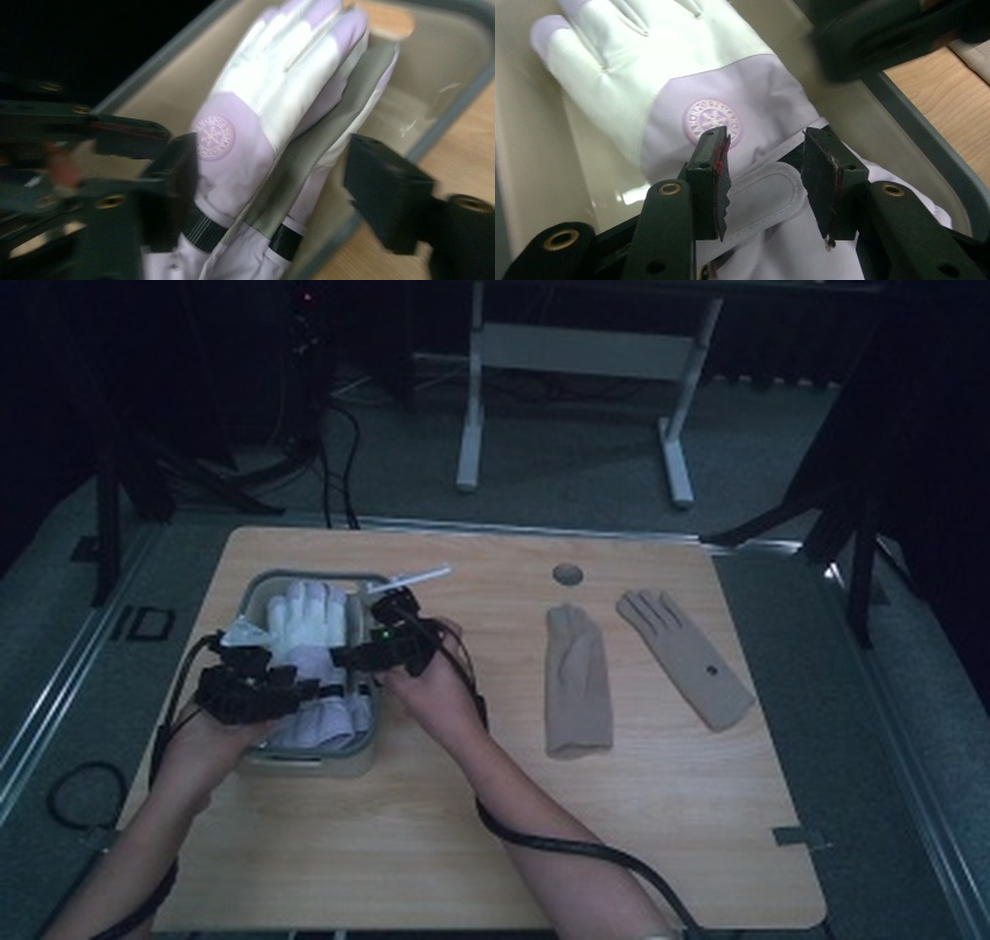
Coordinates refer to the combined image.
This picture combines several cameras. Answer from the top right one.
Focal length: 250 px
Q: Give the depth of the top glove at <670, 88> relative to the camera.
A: 12 cm, roughly.
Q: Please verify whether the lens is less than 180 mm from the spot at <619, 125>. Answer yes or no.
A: yes
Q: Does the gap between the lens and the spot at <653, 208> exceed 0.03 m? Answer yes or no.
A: yes
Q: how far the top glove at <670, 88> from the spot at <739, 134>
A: It comes to 4 cm.
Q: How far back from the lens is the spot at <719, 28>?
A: The spot at <719, 28> sits about 13 cm away.
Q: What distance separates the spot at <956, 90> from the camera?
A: That's 26 cm.
